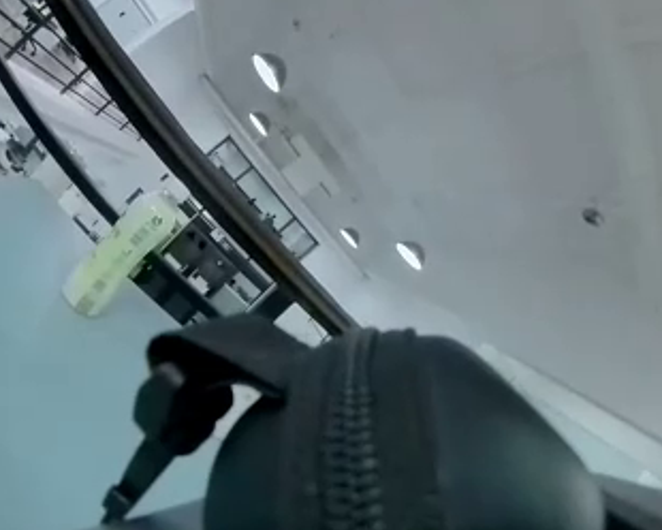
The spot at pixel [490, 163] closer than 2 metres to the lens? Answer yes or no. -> no
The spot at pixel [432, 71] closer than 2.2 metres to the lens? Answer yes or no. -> no
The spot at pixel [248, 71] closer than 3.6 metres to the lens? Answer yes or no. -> no
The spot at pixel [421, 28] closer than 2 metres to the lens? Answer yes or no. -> no
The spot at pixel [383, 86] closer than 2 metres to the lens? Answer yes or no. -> no
